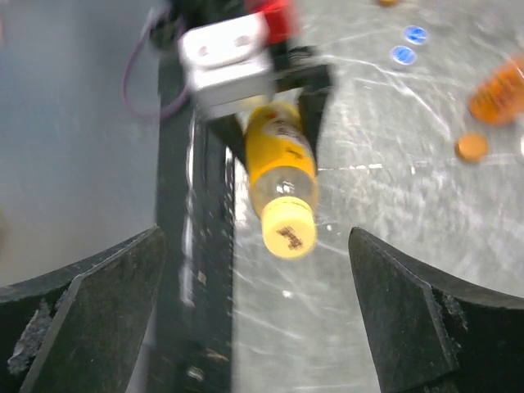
how wide the small round yellow cap seen at 288,221 is in cm? Round it. Reply in plain English. Answer: Just about 3 cm.
Say which is nearer to the lens: the yellow bottle seen at 279,155 or the small round yellow cap seen at 288,221. Reply in plain English. Answer: Should be the small round yellow cap.
